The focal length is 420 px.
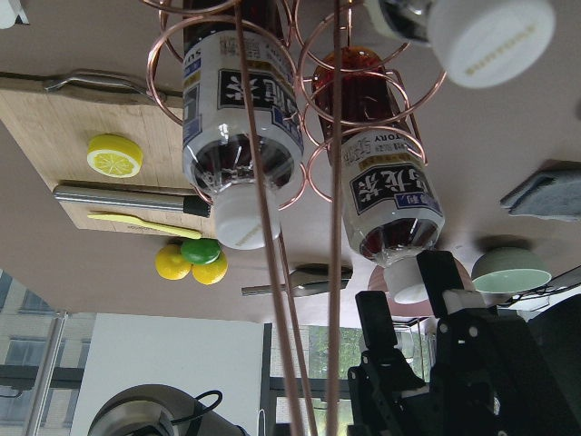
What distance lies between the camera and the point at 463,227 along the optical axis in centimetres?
69.7

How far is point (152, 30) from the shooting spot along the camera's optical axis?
366 mm

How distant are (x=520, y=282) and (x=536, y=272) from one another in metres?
0.053

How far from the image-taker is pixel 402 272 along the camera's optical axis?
27.6cm

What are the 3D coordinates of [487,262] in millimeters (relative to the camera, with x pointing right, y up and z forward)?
(353, -75, 759)

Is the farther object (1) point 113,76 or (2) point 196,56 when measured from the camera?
(1) point 113,76

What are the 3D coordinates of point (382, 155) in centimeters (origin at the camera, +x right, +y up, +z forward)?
(6.4, 4.5, 29.5)

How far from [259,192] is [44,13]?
0.932 ft

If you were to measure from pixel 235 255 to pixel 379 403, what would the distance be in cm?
56.8

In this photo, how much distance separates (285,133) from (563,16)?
0.279 m

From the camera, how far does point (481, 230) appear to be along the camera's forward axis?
706 mm

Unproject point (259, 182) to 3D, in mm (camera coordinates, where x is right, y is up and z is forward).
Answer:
(-16, 20, 216)

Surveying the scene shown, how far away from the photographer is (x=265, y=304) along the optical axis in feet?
3.727

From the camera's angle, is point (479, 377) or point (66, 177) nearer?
point (479, 377)

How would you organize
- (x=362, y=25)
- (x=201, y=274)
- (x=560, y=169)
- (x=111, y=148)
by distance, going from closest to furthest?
1. (x=362, y=25)
2. (x=111, y=148)
3. (x=560, y=169)
4. (x=201, y=274)

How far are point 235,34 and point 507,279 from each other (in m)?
0.736

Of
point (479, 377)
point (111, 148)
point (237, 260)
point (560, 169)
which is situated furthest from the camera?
point (237, 260)

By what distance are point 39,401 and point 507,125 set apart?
4.279ft

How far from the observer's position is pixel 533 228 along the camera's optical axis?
0.695m

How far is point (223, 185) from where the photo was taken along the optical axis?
0.761 ft

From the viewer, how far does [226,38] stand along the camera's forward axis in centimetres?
25.0

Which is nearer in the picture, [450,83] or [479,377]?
[479,377]

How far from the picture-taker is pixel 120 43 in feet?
1.242
